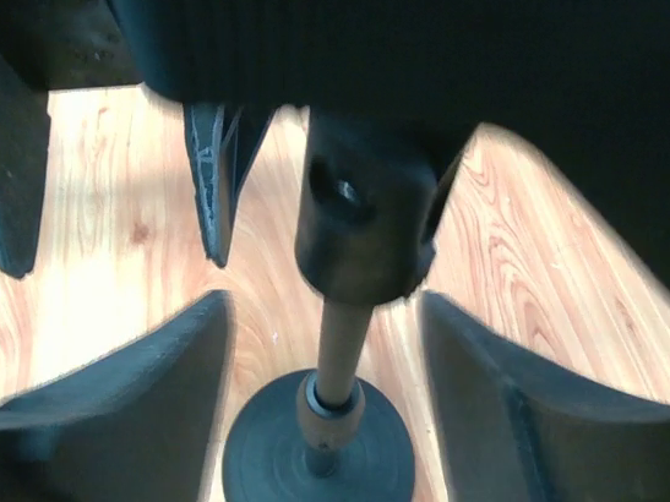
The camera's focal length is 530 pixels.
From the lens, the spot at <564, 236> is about forty centimetres away.
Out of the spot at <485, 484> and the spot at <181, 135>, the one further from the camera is the spot at <181, 135>.
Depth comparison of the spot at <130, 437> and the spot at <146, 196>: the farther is the spot at <146, 196>.
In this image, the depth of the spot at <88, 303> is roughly thirty-five centimetres.
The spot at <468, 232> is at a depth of forty centimetres.
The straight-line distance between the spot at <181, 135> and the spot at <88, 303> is sixteen centimetres.
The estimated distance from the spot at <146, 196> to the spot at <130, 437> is thirty-four centimetres.
